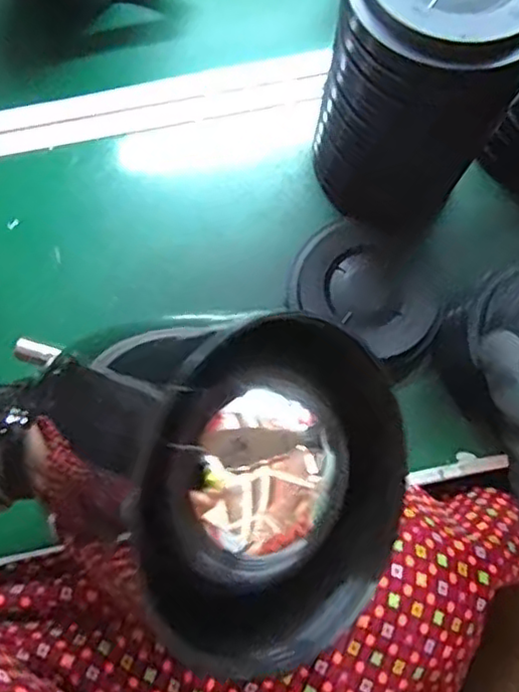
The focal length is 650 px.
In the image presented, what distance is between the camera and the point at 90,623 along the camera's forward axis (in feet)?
1.356

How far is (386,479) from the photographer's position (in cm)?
28.8

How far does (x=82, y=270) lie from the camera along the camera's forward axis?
54.0 cm

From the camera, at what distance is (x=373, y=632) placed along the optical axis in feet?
1.323

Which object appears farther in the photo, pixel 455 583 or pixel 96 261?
pixel 96 261

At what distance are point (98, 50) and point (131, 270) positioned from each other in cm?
21.2

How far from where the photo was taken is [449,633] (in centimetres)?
41.9

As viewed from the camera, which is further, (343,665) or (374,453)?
(343,665)

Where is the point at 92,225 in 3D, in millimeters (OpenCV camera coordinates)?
(-144, -105, 539)

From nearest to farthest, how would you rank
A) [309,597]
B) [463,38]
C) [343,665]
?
[309,597] → [463,38] → [343,665]

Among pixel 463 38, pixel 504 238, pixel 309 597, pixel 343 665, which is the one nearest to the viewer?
pixel 309 597

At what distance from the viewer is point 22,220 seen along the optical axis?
1.755 feet

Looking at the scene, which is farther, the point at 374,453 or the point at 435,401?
the point at 435,401

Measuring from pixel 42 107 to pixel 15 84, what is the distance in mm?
56

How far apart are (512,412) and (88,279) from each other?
1.153 ft

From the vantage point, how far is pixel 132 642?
409 mm

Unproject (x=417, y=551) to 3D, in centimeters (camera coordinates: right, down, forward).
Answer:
(9.8, 12.5, 42.6)

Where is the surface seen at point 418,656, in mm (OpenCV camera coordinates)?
(93, 180, 411)

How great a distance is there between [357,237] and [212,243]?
124 millimetres

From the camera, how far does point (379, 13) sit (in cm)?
33.9

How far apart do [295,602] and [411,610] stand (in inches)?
6.12

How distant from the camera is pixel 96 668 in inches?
15.34

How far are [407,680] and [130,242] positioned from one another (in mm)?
371
